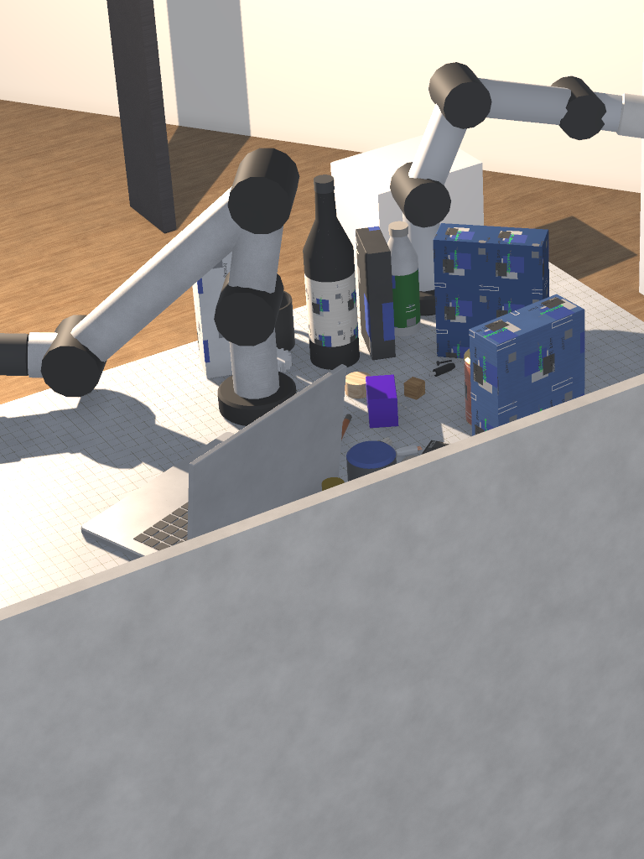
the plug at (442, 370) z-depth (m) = 3.38
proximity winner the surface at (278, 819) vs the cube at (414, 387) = surface at (278, 819)
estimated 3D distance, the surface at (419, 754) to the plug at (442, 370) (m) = 0.75
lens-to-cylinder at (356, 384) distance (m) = 3.33
